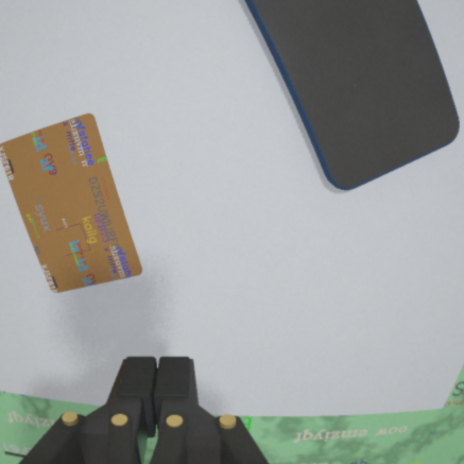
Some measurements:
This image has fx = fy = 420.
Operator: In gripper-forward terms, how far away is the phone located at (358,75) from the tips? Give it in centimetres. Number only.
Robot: 6.4
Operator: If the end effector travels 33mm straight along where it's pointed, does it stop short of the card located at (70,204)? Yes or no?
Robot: Yes
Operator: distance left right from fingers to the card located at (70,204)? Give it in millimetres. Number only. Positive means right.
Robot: -50
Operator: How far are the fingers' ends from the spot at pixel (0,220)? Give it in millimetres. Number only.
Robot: 125
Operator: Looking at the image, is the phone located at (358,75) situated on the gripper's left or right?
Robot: right
